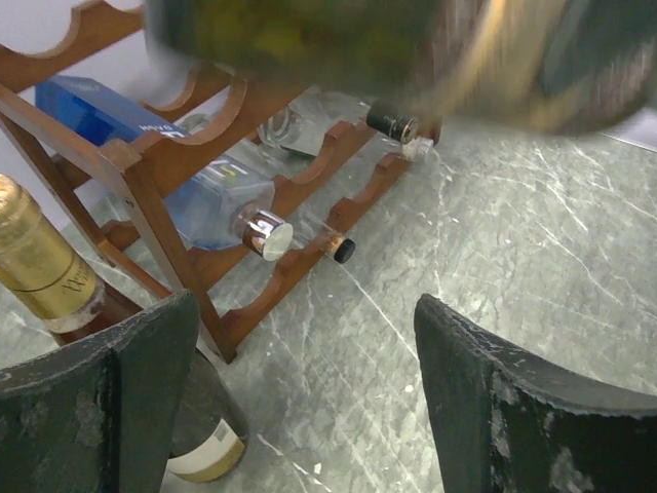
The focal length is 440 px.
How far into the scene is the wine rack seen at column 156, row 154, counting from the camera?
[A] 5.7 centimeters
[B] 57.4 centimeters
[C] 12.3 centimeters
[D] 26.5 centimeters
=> [D] 26.5 centimeters
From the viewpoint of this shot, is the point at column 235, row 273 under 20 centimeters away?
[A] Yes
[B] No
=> [B] No
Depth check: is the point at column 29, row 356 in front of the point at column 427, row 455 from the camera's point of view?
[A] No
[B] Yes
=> [A] No
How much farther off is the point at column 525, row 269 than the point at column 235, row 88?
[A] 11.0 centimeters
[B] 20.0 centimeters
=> [B] 20.0 centimeters
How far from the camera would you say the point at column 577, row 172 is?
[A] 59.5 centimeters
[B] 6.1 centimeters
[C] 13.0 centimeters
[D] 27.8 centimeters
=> [A] 59.5 centimeters
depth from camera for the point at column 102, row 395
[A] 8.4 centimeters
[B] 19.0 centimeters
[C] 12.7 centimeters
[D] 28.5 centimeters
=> [A] 8.4 centimeters
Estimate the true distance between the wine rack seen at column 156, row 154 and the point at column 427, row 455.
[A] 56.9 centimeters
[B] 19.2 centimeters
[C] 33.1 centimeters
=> [C] 33.1 centimeters
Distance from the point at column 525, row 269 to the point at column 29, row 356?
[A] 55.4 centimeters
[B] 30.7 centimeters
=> [A] 55.4 centimeters
